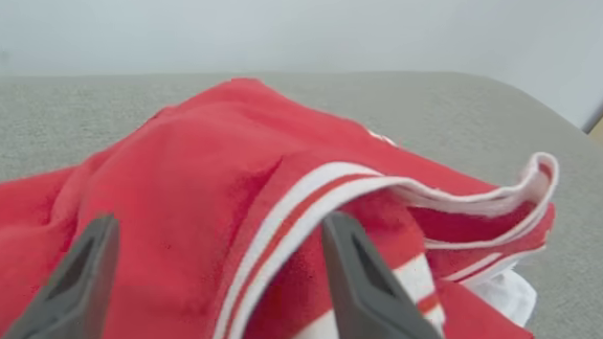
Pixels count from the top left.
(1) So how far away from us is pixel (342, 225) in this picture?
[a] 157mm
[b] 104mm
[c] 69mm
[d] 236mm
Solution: b
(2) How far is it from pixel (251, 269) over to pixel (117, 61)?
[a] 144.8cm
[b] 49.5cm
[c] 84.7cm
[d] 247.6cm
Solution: b
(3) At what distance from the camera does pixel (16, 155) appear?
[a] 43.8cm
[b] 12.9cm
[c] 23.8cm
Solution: c
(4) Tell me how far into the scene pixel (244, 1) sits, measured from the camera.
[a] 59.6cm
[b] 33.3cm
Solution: a
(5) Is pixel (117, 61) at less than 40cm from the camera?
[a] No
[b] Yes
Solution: a
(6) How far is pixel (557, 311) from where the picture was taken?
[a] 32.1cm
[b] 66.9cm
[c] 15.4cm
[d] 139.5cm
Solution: a
